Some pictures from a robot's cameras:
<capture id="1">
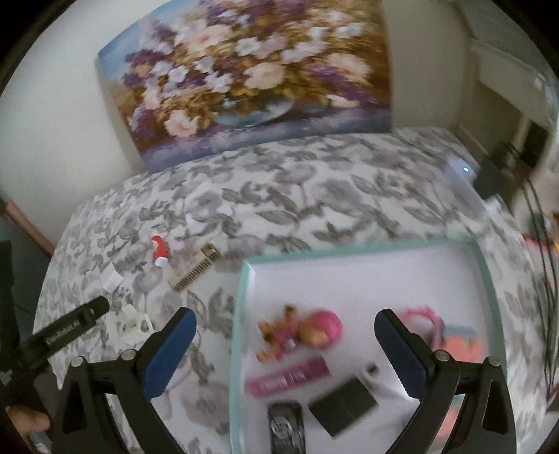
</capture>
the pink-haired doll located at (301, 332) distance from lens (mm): 180
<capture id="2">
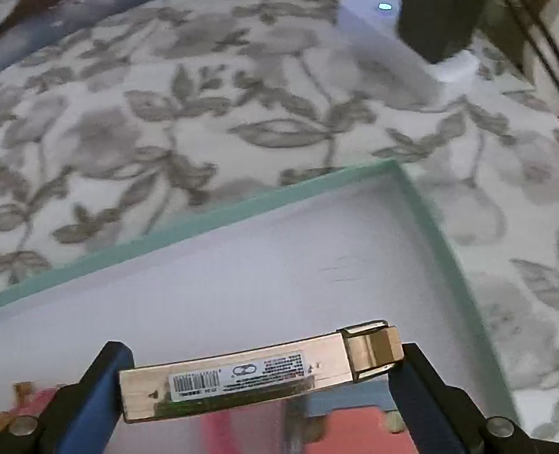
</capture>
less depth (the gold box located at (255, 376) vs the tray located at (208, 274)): gold box
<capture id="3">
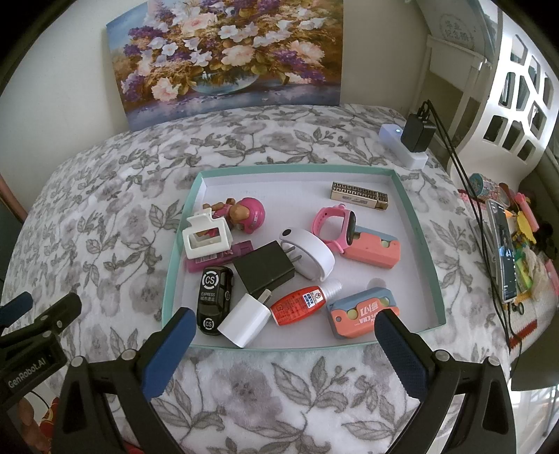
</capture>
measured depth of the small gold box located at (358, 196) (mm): 272
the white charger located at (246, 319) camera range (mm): 172
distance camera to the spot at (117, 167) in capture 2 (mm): 251
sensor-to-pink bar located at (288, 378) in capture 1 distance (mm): 178
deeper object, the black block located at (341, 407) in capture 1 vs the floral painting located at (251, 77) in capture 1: floral painting
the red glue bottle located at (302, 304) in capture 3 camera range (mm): 198
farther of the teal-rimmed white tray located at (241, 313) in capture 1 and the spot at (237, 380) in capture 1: teal-rimmed white tray located at (241, 313) in capture 1
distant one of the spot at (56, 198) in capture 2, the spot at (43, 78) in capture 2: spot at (43, 78) in capture 2
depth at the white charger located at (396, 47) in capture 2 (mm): 251
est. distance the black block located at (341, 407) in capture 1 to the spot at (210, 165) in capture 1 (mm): 462
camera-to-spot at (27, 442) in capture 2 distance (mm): 56
